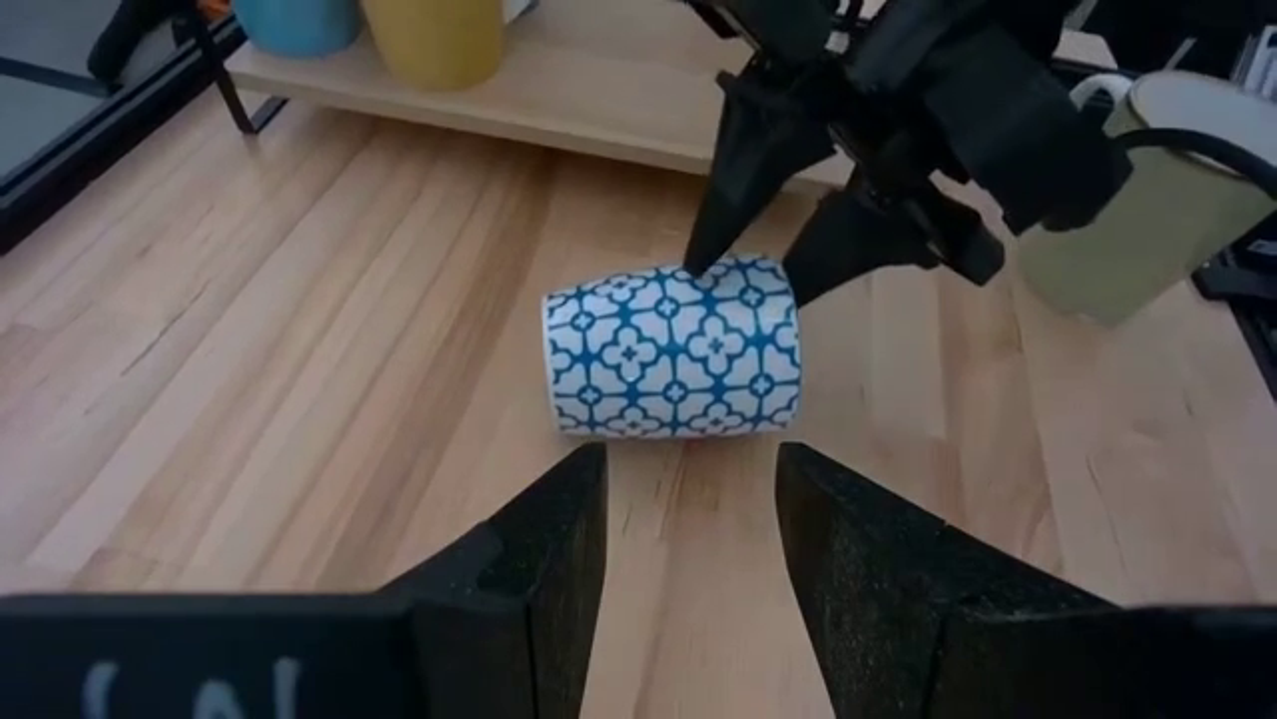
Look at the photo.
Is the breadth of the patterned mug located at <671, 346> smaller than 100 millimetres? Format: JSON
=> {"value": true}
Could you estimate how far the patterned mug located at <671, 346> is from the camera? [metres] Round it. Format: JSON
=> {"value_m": 0.26}
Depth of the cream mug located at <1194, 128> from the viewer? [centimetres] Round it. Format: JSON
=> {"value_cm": 33}
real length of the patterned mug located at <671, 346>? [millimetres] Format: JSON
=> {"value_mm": 104}
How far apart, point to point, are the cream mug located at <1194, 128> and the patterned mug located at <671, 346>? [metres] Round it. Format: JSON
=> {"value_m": 0.30}
